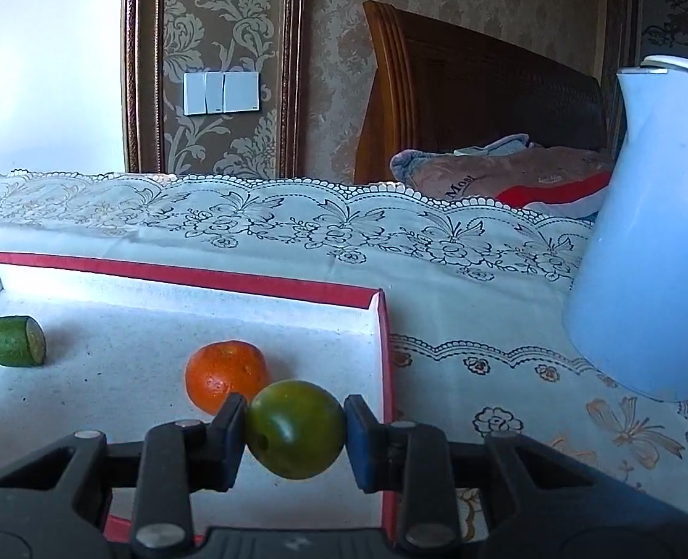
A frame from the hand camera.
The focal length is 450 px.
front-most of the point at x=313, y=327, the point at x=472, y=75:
point at x=313, y=327
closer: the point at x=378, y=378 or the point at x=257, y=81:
point at x=378, y=378
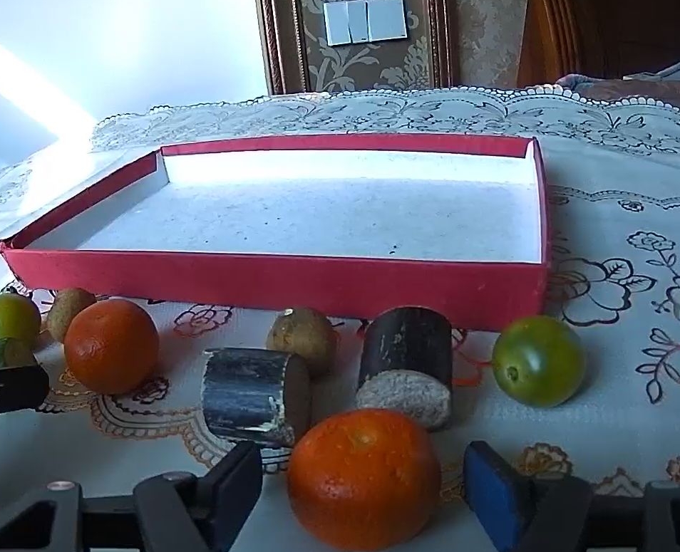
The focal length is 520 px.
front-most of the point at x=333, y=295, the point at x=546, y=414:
point at x=546, y=414
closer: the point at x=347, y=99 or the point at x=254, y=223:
point at x=254, y=223
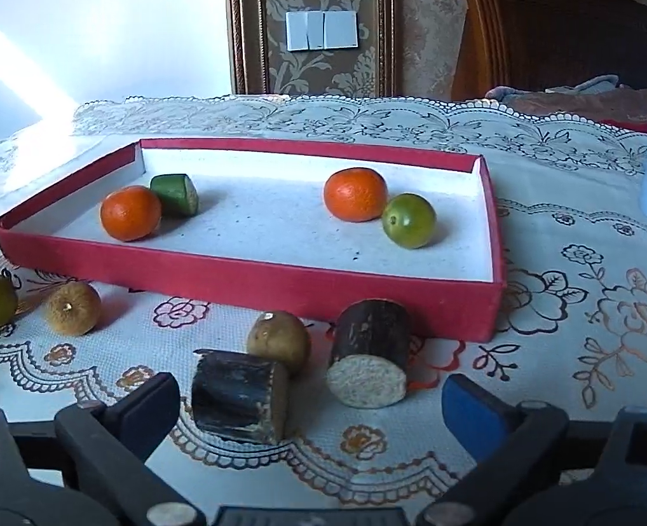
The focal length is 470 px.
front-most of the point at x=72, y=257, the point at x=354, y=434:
point at x=354, y=434
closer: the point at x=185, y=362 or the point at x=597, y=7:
point at x=185, y=362
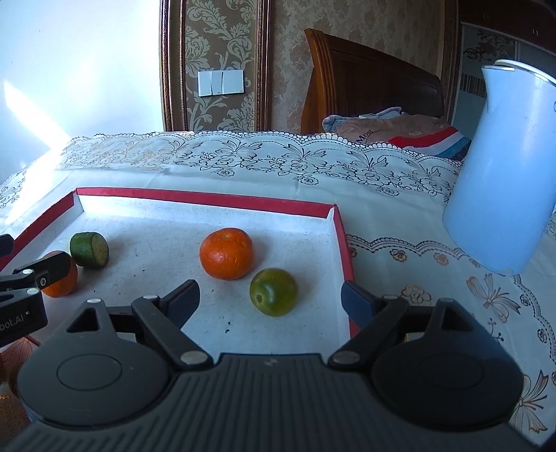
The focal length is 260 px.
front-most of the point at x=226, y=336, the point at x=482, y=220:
point at x=226, y=336
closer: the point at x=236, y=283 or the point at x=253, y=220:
point at x=236, y=283
